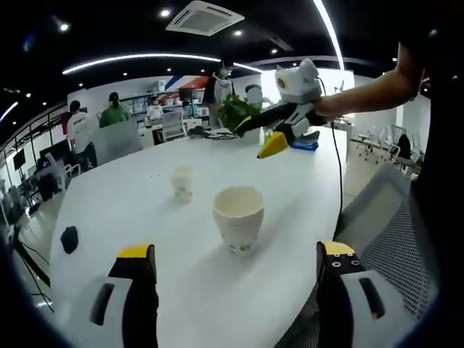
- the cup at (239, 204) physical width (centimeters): 6
